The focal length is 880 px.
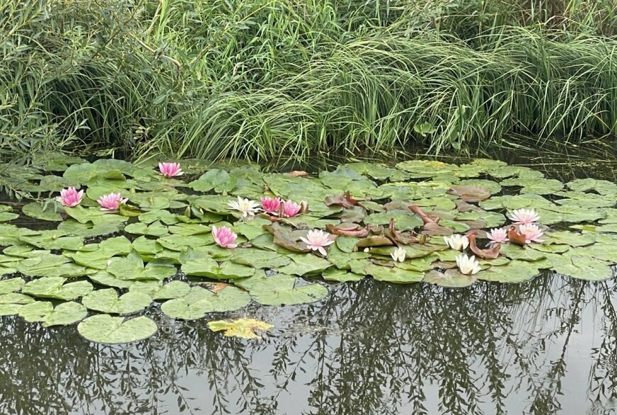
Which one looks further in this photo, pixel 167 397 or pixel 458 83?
pixel 458 83

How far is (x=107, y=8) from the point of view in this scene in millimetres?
4065

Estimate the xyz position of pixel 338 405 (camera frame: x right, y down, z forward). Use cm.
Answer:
(8, 54, 241)

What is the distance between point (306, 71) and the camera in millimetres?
4878

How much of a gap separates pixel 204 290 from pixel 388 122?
206 cm

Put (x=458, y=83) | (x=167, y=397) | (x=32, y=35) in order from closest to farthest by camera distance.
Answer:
(x=167, y=397)
(x=32, y=35)
(x=458, y=83)

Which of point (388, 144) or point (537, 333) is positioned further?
point (388, 144)

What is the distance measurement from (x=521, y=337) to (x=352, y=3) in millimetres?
3217

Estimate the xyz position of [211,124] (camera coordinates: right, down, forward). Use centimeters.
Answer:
(-49, -42, 447)

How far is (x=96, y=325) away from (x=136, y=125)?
77.6 inches

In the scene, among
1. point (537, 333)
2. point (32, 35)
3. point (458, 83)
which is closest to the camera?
point (537, 333)

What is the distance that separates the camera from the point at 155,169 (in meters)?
4.18

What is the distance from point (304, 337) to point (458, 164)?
198 centimetres

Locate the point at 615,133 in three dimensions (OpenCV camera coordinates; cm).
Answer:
(176, -42, 510)

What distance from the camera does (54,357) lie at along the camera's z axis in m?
2.57

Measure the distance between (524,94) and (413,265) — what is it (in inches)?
87.8

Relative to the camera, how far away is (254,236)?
11.0 ft

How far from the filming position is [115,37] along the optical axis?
4228 millimetres

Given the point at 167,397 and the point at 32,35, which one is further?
the point at 32,35

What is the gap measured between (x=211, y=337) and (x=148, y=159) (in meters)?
1.76

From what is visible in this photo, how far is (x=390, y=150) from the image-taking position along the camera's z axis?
469 centimetres

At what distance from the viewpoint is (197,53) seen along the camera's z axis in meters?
4.94

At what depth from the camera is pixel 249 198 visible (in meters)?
3.78
